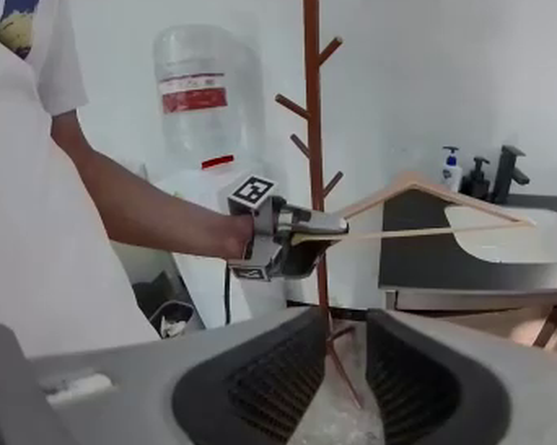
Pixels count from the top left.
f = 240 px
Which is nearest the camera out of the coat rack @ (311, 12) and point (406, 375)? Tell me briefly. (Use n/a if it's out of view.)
The closer one is point (406, 375).
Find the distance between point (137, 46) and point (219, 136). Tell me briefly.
The distance is about 0.648 meters.
